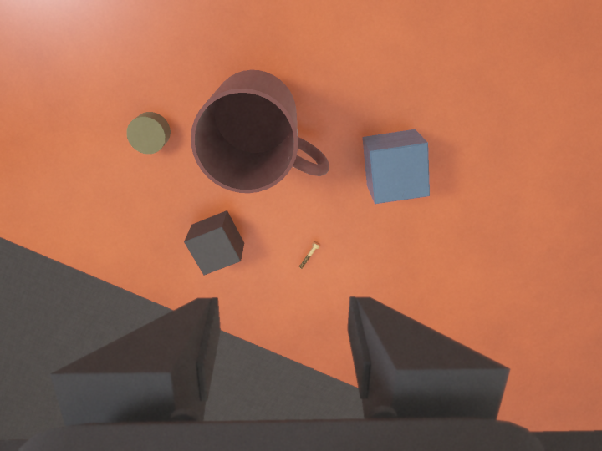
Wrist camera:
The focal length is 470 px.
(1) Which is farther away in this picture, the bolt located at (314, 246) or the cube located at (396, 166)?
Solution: The bolt.
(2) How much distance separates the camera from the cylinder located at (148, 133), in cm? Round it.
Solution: That's 44 centimeters.
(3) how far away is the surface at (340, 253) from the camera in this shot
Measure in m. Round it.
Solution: The surface at (340, 253) sits about 0.53 meters away.
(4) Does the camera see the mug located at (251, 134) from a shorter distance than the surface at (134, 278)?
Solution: Yep.
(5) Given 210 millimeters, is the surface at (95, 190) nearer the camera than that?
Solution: Nope.
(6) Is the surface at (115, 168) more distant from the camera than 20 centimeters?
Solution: Yep.
